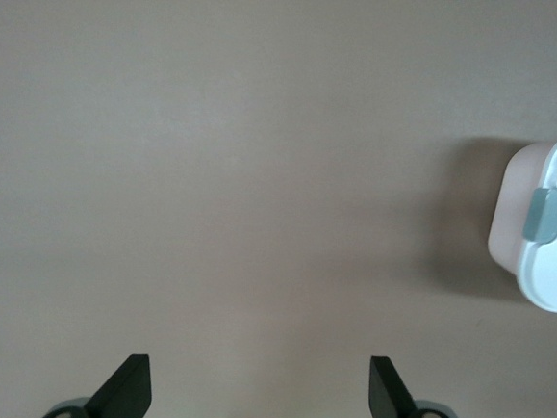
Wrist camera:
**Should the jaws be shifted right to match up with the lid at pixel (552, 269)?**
Yes

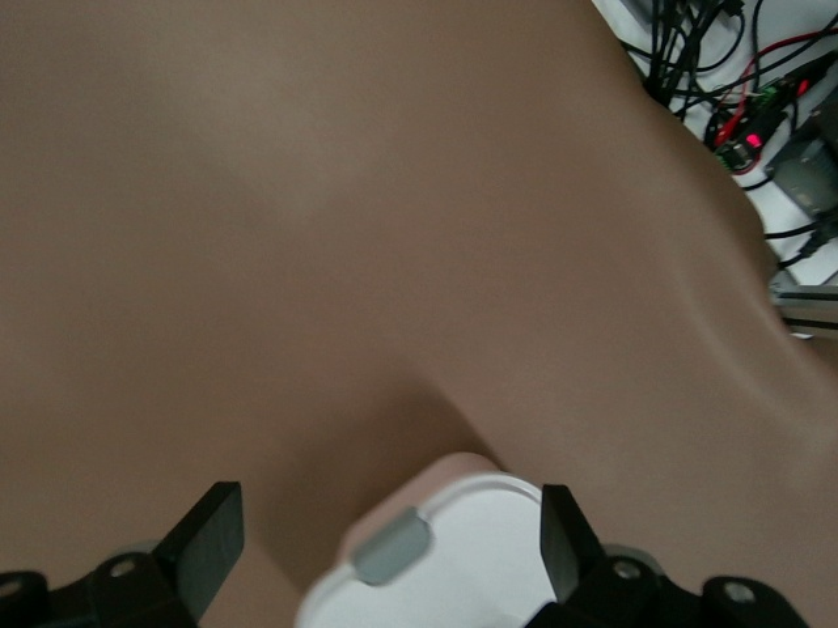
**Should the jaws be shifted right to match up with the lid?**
Yes

